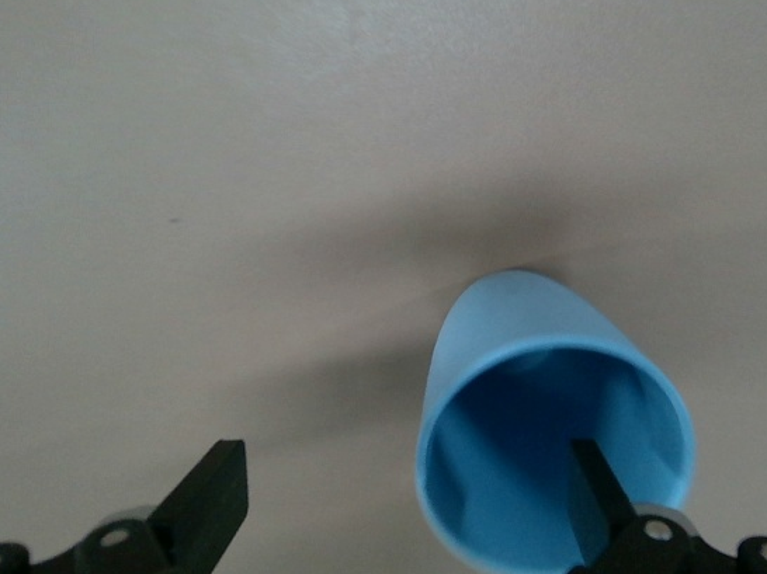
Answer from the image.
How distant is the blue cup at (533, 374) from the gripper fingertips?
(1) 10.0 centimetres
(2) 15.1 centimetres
1
